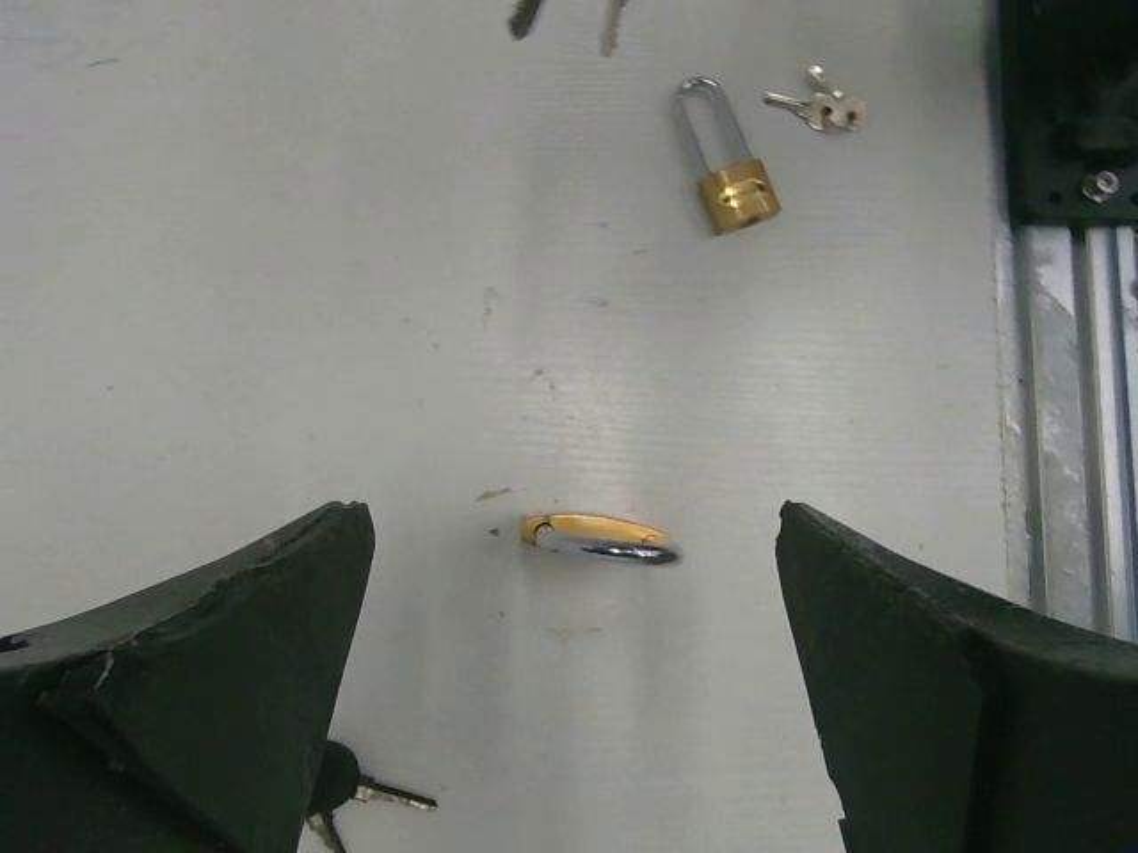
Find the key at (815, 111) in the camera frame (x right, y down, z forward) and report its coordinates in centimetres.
(11.6, -15.2, 32.5)
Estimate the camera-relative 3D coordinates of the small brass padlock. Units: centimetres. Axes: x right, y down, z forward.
(7.6, -10.4, 31.1)
